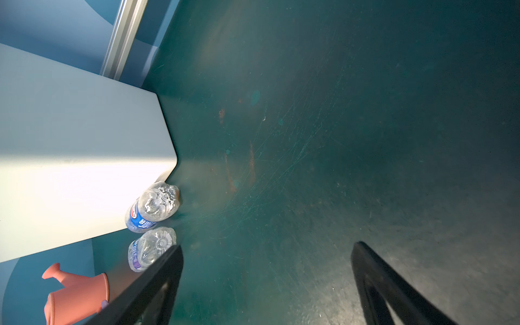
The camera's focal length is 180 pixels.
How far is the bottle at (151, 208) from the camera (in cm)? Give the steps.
Physical size ≈ 11.5 cm
Endpoints: (128, 228), (177, 187)
Apparent size = sqrt((177 - 128)^2 + (228 - 187)^2) = 64 px
Distance = focal length * physical size / apparent size = 180 * 11.5 / 64 = 32.3 cm
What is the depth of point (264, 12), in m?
0.25
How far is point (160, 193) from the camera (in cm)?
31.3
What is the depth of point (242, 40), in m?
0.27
